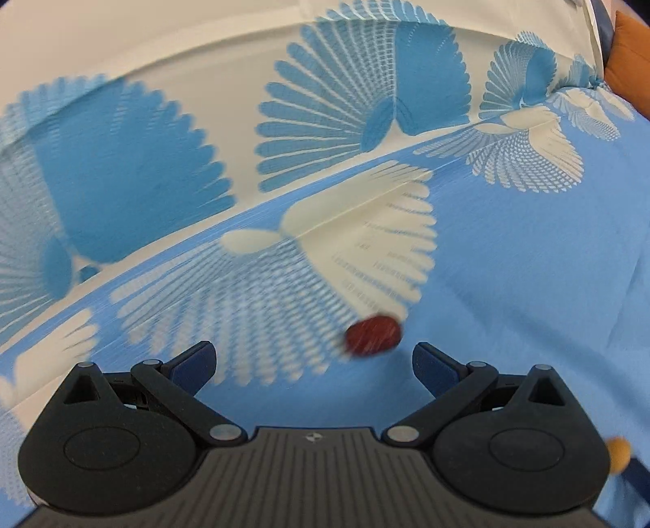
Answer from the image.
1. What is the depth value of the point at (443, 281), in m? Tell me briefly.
The camera is separated from the point at (443, 281) by 0.187m.
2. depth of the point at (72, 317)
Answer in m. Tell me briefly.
The camera sees the point at (72, 317) at a depth of 0.191m.
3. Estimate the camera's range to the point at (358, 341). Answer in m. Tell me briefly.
In camera coordinates, the point at (358, 341) has a depth of 0.164m.
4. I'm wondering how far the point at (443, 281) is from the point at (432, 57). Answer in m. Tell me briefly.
The estimated distance from the point at (443, 281) to the point at (432, 57) is 0.237m.
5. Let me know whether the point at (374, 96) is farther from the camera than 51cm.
No.
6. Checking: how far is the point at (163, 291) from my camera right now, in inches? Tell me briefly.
The z-distance from the camera to the point at (163, 291) is 8.1in.
